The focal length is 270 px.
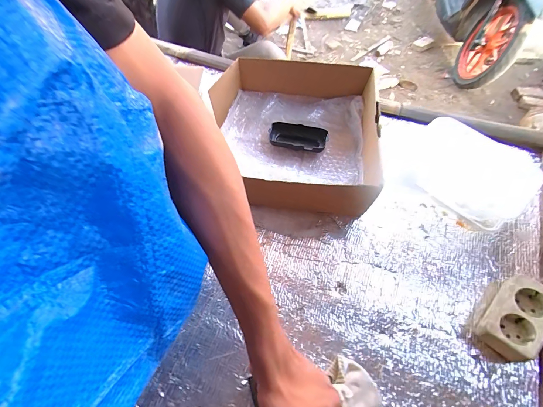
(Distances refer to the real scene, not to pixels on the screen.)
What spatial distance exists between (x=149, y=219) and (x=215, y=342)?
0.296 m

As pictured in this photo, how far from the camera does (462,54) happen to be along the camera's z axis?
168.3cm

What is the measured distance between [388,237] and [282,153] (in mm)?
244

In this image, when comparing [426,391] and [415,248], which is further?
[415,248]

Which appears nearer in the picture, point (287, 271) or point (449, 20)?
point (287, 271)

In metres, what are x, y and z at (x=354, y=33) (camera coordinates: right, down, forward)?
(0.655, -1.336, 2.120)

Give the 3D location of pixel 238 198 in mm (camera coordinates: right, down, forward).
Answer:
(-31, -5, 252)

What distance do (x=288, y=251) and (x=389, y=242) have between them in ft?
0.553

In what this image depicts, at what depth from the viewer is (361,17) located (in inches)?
76.28

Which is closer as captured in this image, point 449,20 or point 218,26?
point 218,26

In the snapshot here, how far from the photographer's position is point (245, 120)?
55.2 cm

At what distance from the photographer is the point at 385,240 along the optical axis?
1.482 ft

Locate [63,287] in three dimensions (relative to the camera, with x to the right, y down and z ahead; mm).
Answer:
(-114, 46, 148)

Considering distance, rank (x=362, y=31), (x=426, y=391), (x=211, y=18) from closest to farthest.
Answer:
(x=426, y=391) → (x=211, y=18) → (x=362, y=31)

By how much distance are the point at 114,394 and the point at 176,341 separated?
235 mm

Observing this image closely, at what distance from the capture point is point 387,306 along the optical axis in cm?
40.5

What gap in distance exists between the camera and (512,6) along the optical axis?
1.346 metres

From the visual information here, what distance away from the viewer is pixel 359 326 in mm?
394

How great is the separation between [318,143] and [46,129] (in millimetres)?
454

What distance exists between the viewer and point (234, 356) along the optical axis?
0.379 m

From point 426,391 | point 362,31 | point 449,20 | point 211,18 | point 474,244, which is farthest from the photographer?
point 362,31

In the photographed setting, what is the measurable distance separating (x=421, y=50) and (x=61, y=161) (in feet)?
7.725

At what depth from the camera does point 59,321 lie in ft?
0.463
